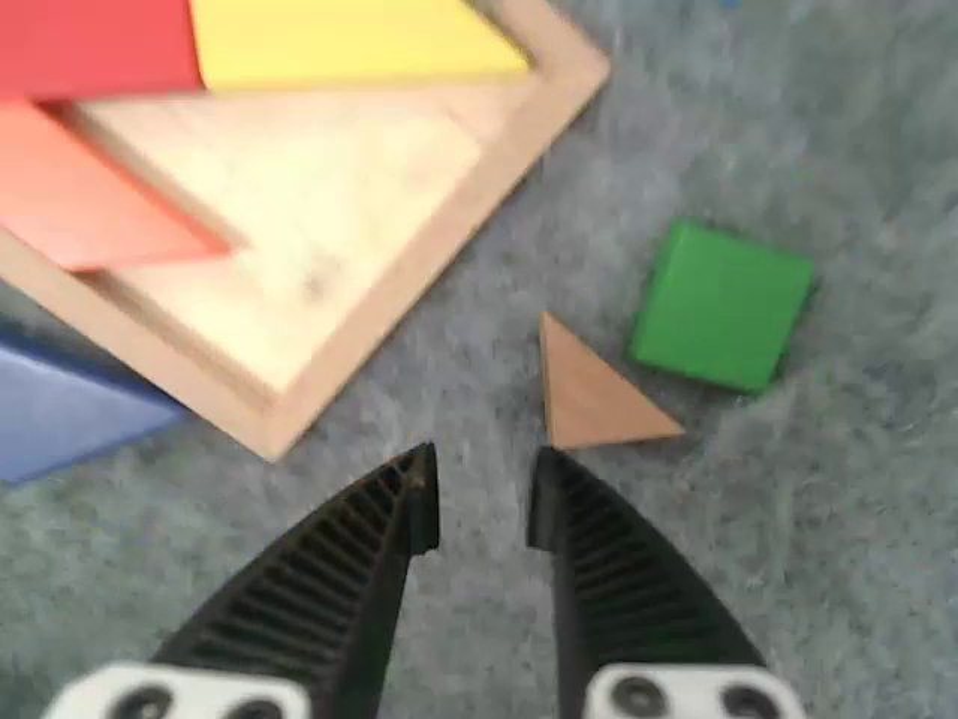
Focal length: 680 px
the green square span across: 1.4 inches
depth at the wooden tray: 6.3 inches
